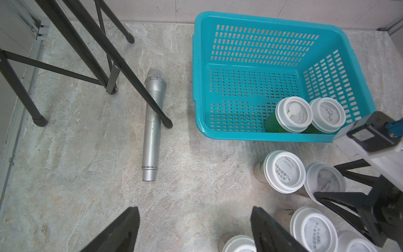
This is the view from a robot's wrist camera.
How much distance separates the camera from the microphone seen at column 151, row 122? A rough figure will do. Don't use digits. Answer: Twelve inches
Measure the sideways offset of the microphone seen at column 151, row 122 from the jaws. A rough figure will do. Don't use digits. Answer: Left: four inches
